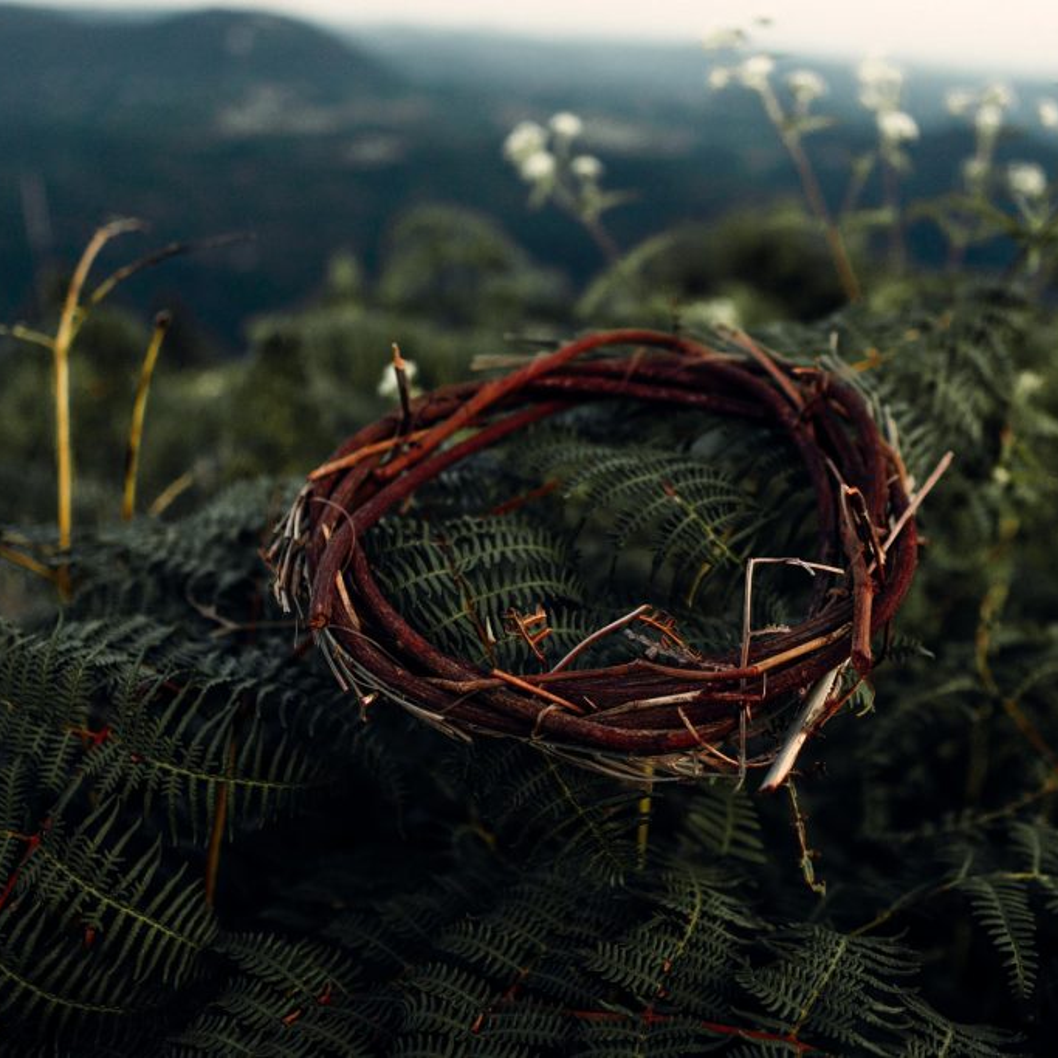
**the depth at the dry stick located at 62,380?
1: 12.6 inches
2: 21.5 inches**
2

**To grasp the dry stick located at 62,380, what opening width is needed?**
0.3 inches

